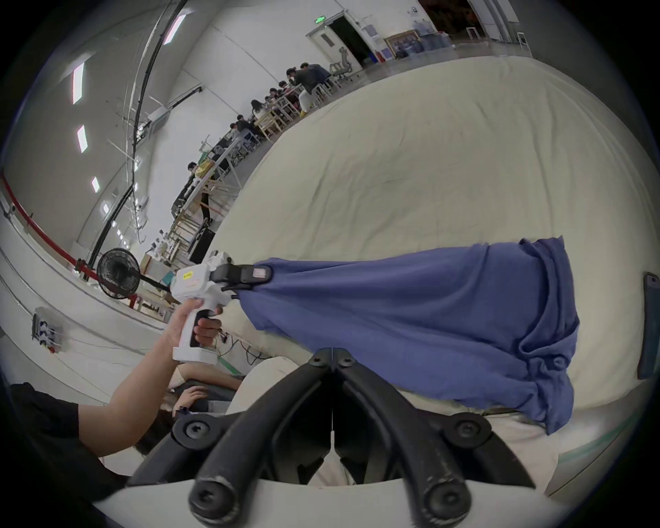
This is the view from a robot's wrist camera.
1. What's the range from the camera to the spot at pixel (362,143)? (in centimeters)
approximately 50.2 centimeters
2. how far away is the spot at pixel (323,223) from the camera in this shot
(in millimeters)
approximately 424 millimeters
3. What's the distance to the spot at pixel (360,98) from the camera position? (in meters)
approximately 0.772 meters
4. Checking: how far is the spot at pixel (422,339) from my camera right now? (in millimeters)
approximately 205 millimeters
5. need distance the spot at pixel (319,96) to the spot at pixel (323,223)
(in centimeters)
approximately 515.0 centimeters
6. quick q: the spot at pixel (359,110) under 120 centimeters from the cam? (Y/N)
Y
